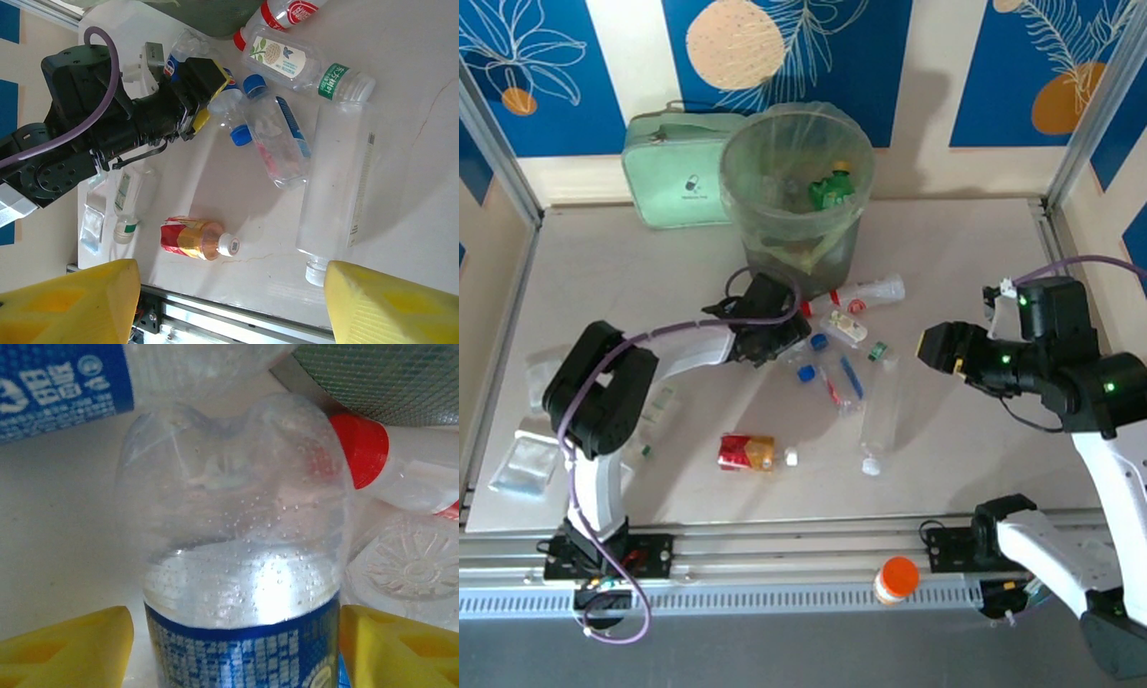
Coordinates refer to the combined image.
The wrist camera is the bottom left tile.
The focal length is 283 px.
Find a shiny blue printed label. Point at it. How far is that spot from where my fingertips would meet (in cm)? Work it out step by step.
Where the fingertips would meet: pixel (234, 620), depth ~ 9.4 cm
Shiny blue printed label: pixel (215, 666), depth ~ 6.5 cm
Forward = object depth - fingertip depth = 6.5 - 9.4 = -2.9 cm
Right of the fingertips ~ -0.5 cm
Down from the fingertips ~ 0.0 cm
Distance = sqrt(forward**2 + right**2 + down**2) = sqrt((-2.9)**2 + (-0.5)**2 + 0.0**2) = 2.9 cm
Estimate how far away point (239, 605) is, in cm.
6.6
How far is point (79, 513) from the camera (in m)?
0.090
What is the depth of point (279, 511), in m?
0.075
